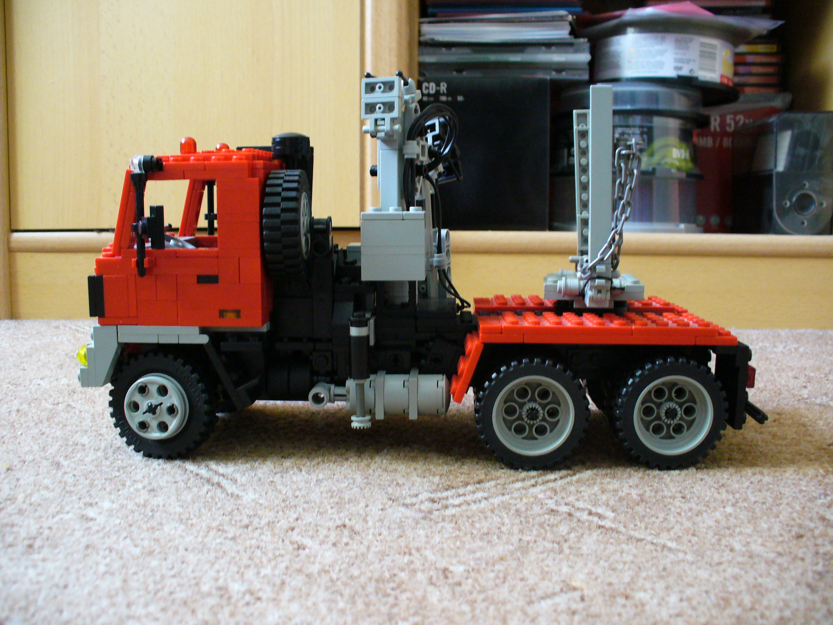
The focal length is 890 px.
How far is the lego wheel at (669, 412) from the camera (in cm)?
34.0
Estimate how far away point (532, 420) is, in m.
0.34
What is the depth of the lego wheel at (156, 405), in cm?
35.3
